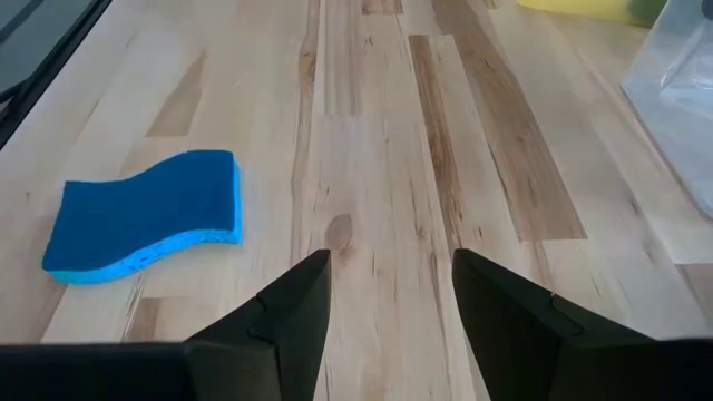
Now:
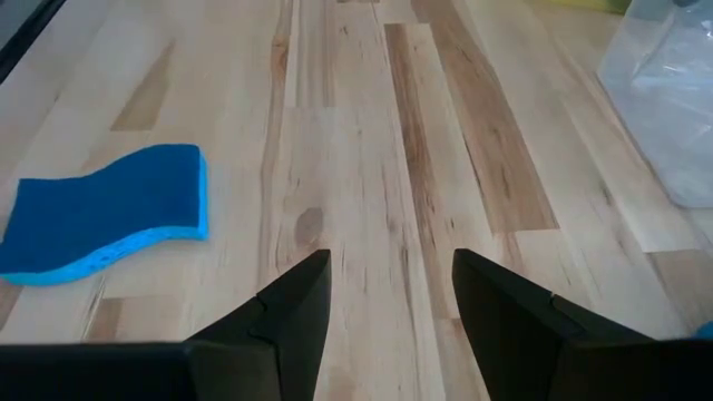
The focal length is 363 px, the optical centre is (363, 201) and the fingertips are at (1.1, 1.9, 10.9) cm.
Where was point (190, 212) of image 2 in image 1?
[224, 217]
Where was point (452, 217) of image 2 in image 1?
[480, 225]
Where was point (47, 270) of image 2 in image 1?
[90, 269]
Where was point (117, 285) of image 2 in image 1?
[155, 285]
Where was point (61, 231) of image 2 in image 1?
[104, 232]
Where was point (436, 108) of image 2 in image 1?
[461, 117]
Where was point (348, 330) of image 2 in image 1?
[378, 334]
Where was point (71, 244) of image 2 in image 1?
[113, 245]
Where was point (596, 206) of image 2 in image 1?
[623, 216]
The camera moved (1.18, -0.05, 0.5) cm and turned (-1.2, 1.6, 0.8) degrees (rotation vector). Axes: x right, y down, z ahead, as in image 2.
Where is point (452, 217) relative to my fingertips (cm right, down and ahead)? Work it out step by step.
Same point in image 1: (480, 225)
Lens distortion: small
With the camera's turn undone = (480, 225) rotated by (1.2, -1.6, -0.8) degrees = (469, 216)
Disparity in x = 469 - 452 = 17 px
Pixels from centre = 469 - 363 = 106 px
Depth = (focal length × move right - pixels from centre × move ahead) / disparity = (363 × 1.18 - 106 × 0.5) / 17 = (428.34 - 53) / 17 = 375.34 / 17 = 22.1 cm
Right of the camera = (x - centre x) × depth / focal length = (452 - 363) × 22.1 / 363 = 5.4 cm
Down from the camera = (y - centre y) × depth / focal length = (217 - 201) × 22.1 / 363 = 1.0 cm
Offset = (right, down, depth) - fingertips = (5.4, 1.0, 22.1) - (1.1, 1.9, 10.9) = (4.3, -0.9, 11.2) cm
Would the fingertips close on that exact spot? no
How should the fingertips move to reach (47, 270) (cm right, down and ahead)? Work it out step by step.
Same point in image 1: (90, 269)
Lens distortion: small
With the camera's turn undone = (90, 269) rotated by (1.2, -1.6, -0.8) degrees = (76, 266)
Disparity in x = 76 - 47 = 29 px
Pixels from centre = 76 - 363 = -287 px
Depth = (focal length × move right - pixels from centre × move ahead) / disparity = (363 × 1.18 - (-287) × 0.5) / 29 = (428.34 - (-143.5)) / 29 = 571.84 / 29 = 19.7 cm
Right of the camera ≈ -17.4 cm
Down from the camera ≈ 3.8 cm
Offset = (right, down, depth) - fingertips = (-17.4, 3.8, 19.7) - (1.1, 1.9, 10.9) = (-18.5, 1.9, 8.8) cm
Would the fingertips close on that exact spot? no
